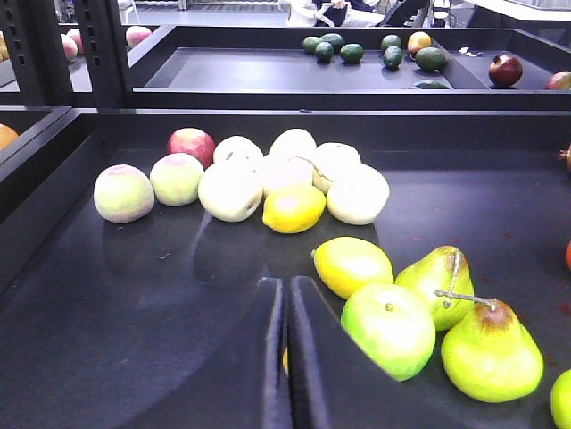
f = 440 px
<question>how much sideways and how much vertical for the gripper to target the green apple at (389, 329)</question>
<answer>right by 8.8 cm and down by 15.6 cm</answer>
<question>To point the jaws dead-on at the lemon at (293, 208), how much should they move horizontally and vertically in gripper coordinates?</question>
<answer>right by 1.7 cm and down by 13.8 cm</answer>
